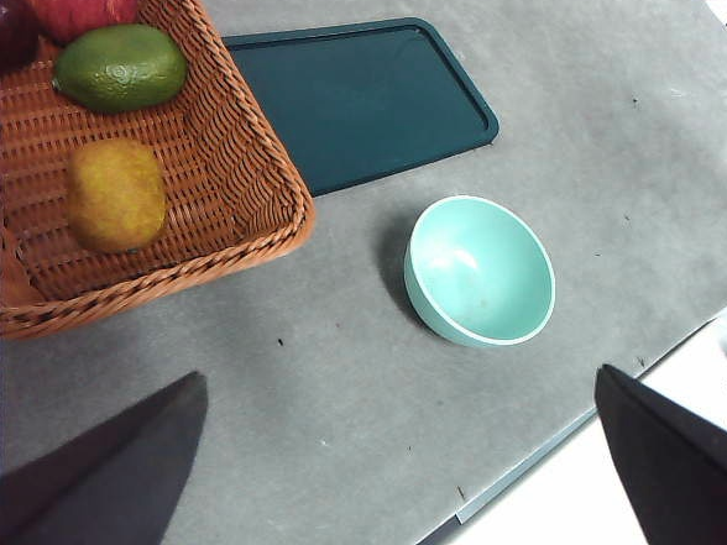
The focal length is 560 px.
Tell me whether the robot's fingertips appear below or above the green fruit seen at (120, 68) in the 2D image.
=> below
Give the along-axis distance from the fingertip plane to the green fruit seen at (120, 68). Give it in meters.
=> ~0.275 meters
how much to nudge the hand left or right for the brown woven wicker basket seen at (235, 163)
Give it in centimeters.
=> 11.8 centimeters left
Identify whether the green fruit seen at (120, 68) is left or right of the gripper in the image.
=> left
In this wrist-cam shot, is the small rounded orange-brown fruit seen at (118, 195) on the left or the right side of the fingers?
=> left
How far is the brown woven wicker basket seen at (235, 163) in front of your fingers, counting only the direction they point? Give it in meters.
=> ~0.281 meters
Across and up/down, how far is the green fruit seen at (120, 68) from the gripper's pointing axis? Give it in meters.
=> 0.183 meters left / 0.053 meters up
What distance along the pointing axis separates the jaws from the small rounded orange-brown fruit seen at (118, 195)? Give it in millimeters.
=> ~208 millimeters
